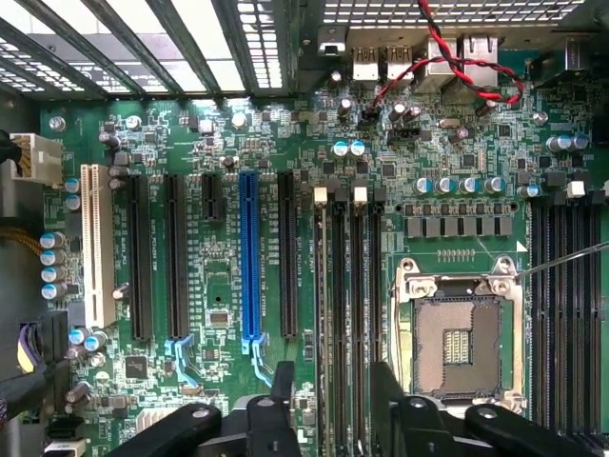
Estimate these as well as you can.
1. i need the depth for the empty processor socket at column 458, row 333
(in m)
Approx. 0.213m
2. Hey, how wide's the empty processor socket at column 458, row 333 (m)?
Approx. 0.047m
